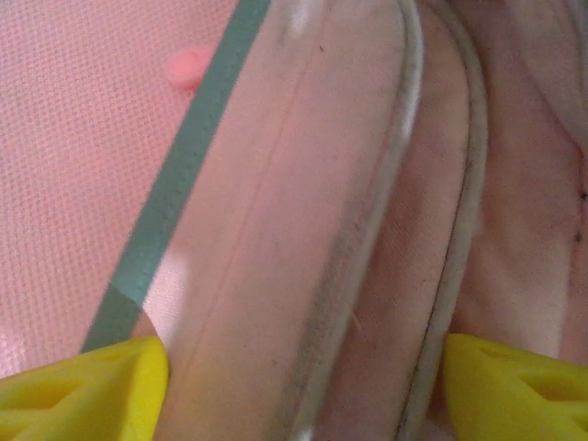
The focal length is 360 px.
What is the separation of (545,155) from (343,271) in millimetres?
64

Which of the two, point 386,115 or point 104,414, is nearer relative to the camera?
point 104,414

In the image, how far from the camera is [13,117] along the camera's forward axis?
0.353 feet

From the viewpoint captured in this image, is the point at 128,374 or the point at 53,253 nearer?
the point at 128,374

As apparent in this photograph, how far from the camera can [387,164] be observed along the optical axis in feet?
0.315

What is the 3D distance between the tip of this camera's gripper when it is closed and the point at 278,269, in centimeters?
2.3

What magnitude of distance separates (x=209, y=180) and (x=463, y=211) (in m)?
0.069

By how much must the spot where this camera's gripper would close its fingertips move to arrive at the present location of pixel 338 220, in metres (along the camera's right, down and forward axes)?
(0.010, -0.035, 0.001)

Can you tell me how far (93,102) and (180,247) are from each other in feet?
0.175

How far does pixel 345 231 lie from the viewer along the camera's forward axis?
9.4cm

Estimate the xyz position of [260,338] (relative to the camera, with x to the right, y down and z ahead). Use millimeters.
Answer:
(-8, 29, 89)

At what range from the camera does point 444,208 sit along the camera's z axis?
0.097 meters

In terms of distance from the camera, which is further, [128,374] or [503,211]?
[503,211]

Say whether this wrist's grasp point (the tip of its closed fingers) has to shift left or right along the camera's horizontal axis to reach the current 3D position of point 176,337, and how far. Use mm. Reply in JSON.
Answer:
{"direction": "left", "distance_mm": 31}

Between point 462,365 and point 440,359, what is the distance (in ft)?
0.036

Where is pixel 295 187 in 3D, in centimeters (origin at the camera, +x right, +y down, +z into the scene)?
(0.0, -0.8, 9.6)

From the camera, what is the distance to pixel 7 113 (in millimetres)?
108

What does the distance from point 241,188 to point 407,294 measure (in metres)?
0.052

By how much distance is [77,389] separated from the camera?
66 millimetres

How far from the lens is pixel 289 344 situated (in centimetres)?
8.9

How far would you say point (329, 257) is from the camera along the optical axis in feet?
0.304

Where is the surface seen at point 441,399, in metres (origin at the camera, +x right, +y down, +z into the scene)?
(0.038, 0.046, 0.091)

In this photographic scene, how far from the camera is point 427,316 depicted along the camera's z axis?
0.093 metres

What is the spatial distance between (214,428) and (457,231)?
0.078 meters
